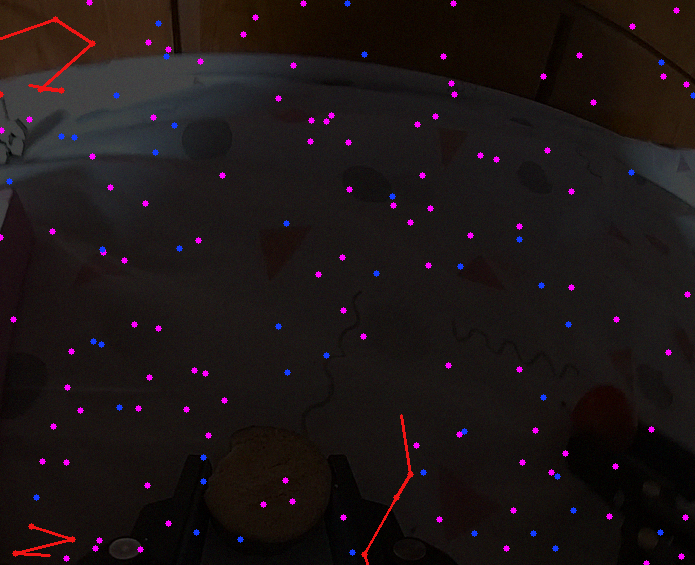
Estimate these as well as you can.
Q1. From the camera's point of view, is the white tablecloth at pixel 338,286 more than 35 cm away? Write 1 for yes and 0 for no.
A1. 0

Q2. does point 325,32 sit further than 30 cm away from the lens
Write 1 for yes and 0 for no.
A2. 1

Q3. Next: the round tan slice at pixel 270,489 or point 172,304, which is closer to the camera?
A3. The round tan slice at pixel 270,489

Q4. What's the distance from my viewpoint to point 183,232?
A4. 19.5 cm

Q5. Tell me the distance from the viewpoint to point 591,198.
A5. 30.6 cm

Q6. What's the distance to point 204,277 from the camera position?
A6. 17.6 cm

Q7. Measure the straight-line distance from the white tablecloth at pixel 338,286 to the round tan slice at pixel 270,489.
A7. 10.8 cm

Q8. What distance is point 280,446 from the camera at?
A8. 10.3 cm

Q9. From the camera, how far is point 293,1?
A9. 33.4 cm

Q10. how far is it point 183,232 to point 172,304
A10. 4.9 cm

